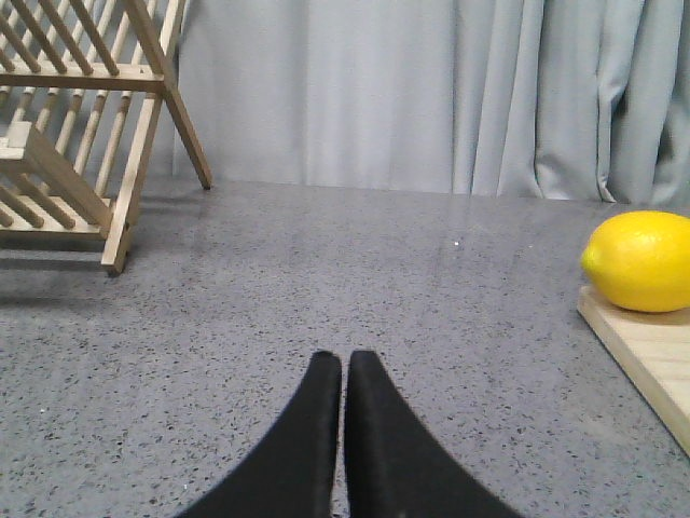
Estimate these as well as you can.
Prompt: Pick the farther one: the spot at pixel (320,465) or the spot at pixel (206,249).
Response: spot at pixel (206,249)

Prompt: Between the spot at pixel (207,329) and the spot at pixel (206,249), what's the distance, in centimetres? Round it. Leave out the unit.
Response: 15

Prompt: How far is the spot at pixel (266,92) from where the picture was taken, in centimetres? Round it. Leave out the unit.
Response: 69

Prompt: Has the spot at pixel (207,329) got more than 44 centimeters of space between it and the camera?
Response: no

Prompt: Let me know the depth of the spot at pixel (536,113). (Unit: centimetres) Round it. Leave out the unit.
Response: 68

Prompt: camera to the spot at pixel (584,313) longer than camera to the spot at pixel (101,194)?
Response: no

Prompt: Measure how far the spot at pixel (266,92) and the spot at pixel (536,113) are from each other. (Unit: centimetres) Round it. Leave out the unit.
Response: 35

